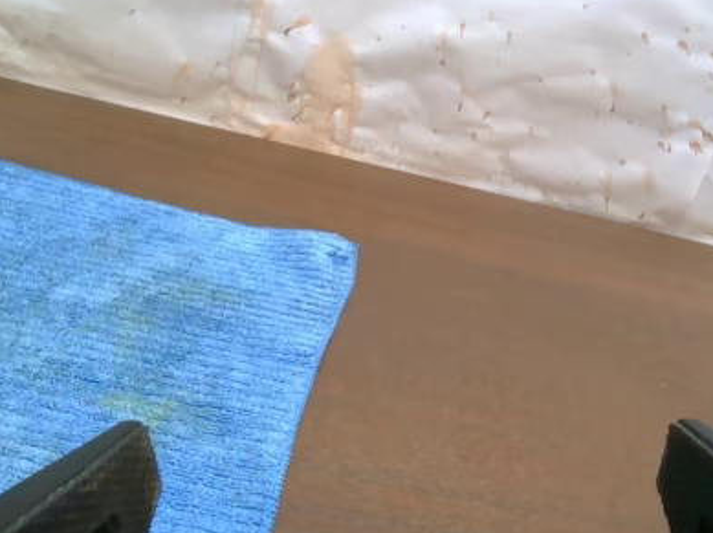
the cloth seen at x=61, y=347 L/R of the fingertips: left
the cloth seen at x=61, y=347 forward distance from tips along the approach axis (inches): 7
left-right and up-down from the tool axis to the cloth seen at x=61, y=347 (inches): left 7, down 5
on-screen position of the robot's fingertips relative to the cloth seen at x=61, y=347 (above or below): below
